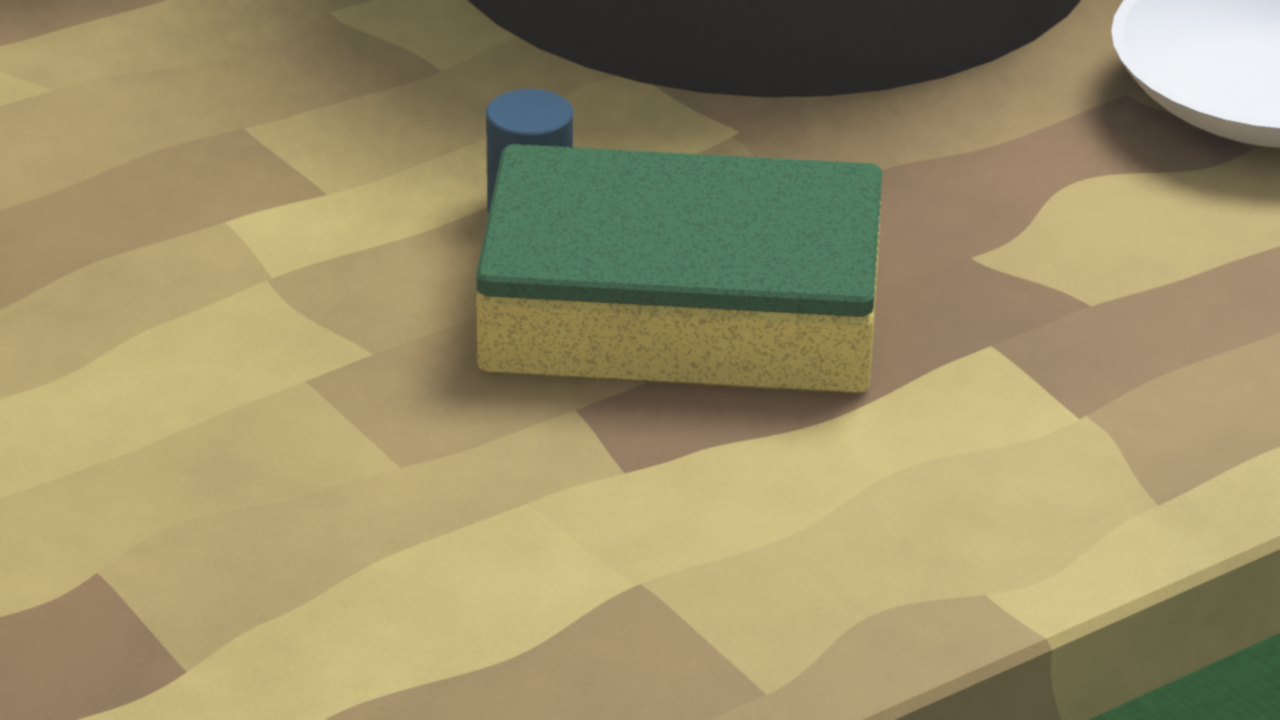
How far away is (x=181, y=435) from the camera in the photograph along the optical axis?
38.38 inches

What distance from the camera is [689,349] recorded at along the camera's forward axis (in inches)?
38.82

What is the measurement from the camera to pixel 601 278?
97.9cm

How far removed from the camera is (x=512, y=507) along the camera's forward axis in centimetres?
95.3

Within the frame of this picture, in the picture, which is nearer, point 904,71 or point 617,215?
point 617,215

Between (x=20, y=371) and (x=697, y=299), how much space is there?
6.54 inches

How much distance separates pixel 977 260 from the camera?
3.415ft

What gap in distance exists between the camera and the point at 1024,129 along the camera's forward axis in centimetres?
109.4

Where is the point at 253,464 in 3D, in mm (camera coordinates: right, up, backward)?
(-91, -25, -965)

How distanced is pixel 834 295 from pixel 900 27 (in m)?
0.147

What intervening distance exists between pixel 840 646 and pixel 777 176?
153 millimetres

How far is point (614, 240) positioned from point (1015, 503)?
0.119 m

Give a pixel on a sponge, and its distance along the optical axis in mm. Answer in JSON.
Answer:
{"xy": [680, 269], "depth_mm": 983}

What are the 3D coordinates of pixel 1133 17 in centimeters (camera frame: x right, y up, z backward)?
(13.4, 9.3, -110.9)

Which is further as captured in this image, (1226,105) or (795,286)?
(1226,105)

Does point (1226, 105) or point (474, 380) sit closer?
point (474, 380)

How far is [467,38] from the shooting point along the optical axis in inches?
44.49

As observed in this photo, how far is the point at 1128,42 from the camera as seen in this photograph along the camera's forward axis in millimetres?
1100
